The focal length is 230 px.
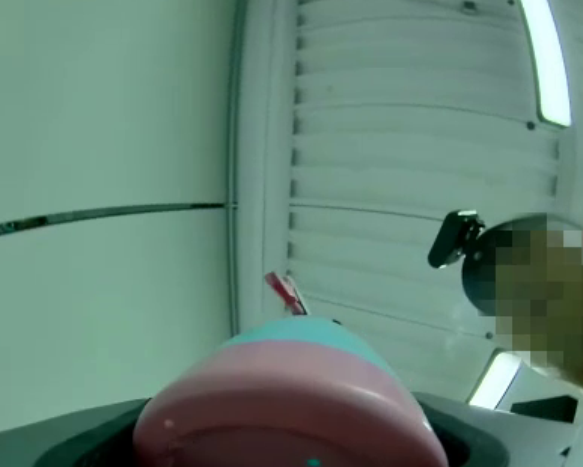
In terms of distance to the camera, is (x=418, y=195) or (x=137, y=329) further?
(x=418, y=195)

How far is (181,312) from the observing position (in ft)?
4.16

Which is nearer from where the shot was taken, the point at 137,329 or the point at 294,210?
the point at 137,329

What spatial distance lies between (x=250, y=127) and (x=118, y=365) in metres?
1.71

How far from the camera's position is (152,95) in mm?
1013

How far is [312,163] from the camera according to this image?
175.7 cm

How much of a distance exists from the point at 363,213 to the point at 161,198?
1.30m

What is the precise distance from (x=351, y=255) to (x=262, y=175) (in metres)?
0.87

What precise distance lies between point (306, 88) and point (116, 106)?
1358mm

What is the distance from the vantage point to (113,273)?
2.883 ft

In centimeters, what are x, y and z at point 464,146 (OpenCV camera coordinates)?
(110.8, -60.3, 129.9)

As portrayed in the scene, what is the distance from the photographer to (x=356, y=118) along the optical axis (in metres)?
1.59

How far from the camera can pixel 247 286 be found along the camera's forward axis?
1709mm

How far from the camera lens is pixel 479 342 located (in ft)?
4.22

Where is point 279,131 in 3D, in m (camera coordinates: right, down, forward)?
(-0.080, -0.752, 1.662)

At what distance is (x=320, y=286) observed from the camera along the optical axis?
1.81 m

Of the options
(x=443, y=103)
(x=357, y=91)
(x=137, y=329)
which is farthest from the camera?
(x=357, y=91)

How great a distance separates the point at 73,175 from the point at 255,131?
45.70 inches

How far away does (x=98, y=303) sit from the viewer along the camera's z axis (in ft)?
2.61

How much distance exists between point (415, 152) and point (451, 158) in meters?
0.24

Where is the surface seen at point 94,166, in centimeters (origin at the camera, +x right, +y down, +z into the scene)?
(-82.6, -33.1, 78.7)

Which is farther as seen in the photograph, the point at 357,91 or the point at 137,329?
the point at 357,91

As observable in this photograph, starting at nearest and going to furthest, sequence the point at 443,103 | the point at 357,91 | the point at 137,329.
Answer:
the point at 137,329 < the point at 443,103 < the point at 357,91
